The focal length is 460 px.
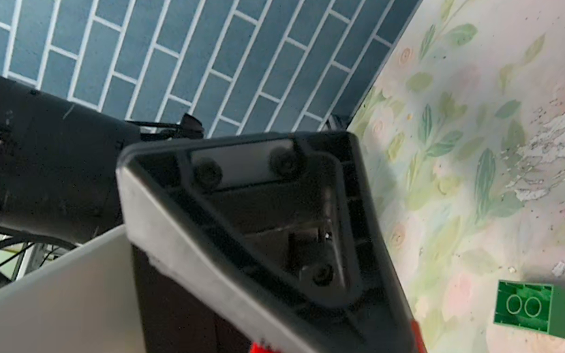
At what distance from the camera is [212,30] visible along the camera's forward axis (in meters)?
0.659

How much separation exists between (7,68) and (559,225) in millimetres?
687

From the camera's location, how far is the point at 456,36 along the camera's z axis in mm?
519

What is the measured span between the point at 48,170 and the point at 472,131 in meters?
0.387

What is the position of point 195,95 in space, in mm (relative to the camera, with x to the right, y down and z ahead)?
(-126, -112, 710)

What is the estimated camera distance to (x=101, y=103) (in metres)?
0.704

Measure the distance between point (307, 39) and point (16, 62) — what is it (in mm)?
396

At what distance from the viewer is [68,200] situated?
0.181m

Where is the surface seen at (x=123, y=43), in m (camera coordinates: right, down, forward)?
(-0.212, -0.168, 0.657)

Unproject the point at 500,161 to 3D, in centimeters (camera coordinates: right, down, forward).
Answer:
(20.0, -1.2, 40.1)

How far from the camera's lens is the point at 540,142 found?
0.367 meters

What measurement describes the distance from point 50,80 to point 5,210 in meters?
0.563

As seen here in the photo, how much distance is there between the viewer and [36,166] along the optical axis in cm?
17.4

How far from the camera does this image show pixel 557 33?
1.260 ft

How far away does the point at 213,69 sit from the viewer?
69.2 centimetres

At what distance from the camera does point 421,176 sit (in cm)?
50.0
